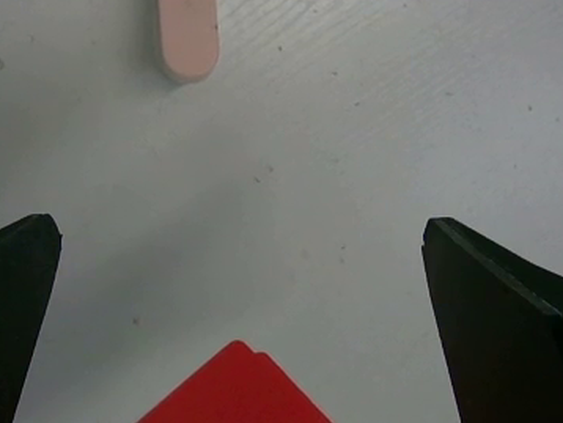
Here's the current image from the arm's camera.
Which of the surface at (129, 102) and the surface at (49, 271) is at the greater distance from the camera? the surface at (129, 102)
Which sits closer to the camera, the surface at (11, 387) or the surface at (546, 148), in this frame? the surface at (11, 387)
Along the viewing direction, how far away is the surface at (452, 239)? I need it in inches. 5.2 in
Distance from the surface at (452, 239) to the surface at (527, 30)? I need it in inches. 7.8 in
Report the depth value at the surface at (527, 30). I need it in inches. 11.4 in
